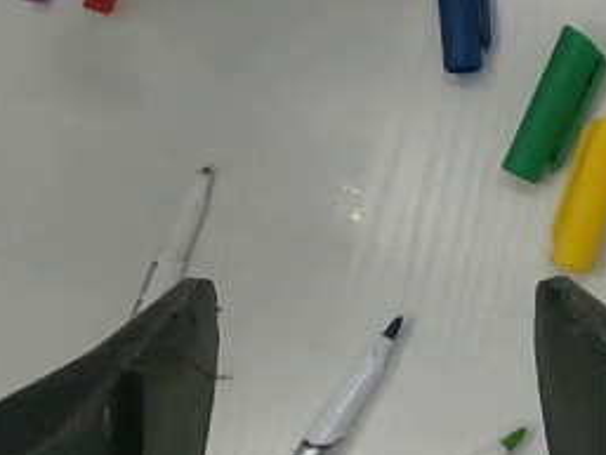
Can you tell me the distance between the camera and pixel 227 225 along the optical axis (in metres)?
0.295

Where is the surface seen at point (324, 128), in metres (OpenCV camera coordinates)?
(0.007, -0.030, 0.281)

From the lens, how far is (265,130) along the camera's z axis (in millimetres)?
291

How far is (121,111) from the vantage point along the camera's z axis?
1.050ft

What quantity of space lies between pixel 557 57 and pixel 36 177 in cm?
19.0

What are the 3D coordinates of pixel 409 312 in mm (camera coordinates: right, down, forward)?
(30, 24, 262)

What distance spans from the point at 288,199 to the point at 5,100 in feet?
0.418

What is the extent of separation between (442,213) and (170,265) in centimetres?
9.1

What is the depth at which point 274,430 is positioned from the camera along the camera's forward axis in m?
0.281

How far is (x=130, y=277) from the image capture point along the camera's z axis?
0.312 metres

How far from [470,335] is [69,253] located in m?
0.147

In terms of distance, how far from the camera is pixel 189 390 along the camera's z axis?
12.9 cm

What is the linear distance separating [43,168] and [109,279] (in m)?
0.050

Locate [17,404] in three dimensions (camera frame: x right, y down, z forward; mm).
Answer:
(-29, 18, 97)

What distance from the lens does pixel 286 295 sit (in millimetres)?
282

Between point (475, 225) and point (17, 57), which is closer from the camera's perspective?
point (475, 225)

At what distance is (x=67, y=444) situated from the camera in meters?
0.085

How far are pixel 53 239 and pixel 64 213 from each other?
0.010 meters

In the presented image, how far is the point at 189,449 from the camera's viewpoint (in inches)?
5.08
